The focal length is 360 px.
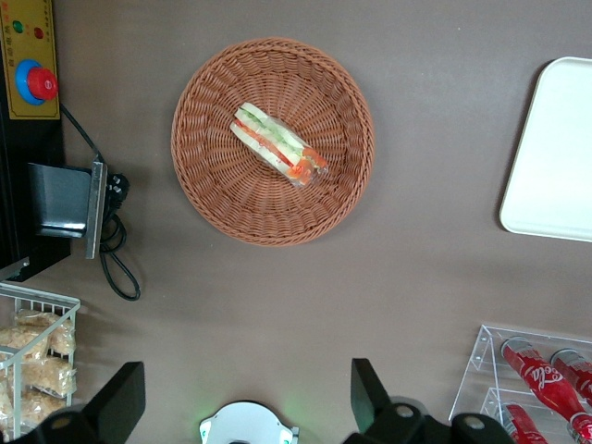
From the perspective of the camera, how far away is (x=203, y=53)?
1.763 feet

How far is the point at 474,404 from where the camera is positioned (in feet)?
2.206

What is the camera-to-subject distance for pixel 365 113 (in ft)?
1.651

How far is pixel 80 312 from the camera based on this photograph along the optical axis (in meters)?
0.644

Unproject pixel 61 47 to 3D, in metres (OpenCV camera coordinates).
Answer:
(-0.358, -0.270, 0.538)

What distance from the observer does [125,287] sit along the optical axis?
62.9cm

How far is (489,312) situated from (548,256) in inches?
5.21

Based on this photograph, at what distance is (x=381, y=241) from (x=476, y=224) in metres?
0.157

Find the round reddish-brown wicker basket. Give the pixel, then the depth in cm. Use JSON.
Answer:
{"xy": [214, 198], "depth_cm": 55.8}

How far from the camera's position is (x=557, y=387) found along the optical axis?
1.738 ft

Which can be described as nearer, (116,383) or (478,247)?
(116,383)

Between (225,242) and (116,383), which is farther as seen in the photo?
(225,242)

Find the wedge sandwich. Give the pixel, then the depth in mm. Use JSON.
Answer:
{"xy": [277, 145], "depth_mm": 479}

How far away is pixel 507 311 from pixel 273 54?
22.45 inches

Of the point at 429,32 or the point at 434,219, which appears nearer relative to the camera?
the point at 429,32

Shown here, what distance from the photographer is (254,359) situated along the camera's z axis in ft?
2.176

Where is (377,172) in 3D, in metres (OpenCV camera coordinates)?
(0.126, -0.087, 0.571)

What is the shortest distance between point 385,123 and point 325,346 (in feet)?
1.309

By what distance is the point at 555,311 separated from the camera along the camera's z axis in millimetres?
619
